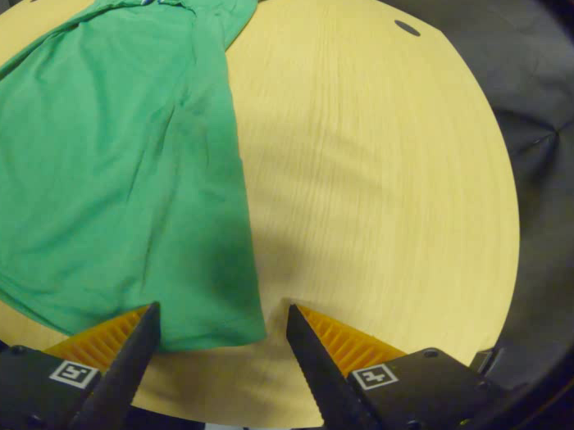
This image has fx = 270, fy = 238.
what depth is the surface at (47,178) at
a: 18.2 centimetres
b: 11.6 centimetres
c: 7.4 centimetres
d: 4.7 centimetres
b: 11.6 centimetres

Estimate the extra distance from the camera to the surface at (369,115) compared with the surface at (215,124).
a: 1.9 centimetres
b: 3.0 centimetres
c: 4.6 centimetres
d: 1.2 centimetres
c: 4.6 centimetres

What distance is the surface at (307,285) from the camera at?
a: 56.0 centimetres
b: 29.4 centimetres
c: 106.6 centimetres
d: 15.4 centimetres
d: 15.4 centimetres

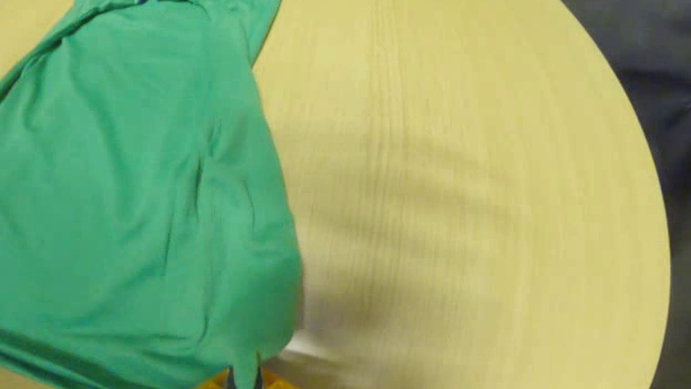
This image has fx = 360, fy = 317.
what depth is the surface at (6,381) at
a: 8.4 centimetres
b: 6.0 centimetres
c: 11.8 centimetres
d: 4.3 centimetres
c: 11.8 centimetres

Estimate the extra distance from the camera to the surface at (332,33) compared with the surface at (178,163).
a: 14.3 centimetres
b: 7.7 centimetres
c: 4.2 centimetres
b: 7.7 centimetres

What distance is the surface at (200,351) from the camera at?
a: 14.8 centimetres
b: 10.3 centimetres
a: 14.8 centimetres

